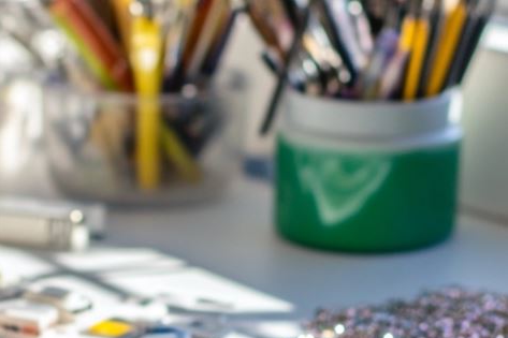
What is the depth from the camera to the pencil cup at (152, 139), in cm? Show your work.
Edges: (46, 150), (238, 155)
True size parallel to the image plane ≈ 8.4 cm
Size in pixels = sqrt((238 - 46)^2 + (155 - 150)^2) = 192 px
Focal length ≈ 2490 px
Distance from the camera = focal length * true size / size in pixels = 2490 * 8.4 / 192 = 108.9 cm
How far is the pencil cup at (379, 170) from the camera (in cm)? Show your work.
Edges: (274, 170), (459, 170)
True size parallel to the image plane ≈ 7.6 cm
Size in pixels = 459 - 274 = 185 px
Distance from the camera = focal length * true size / size in pixels = 2490 * 7.6 / 185 = 102.3 cm
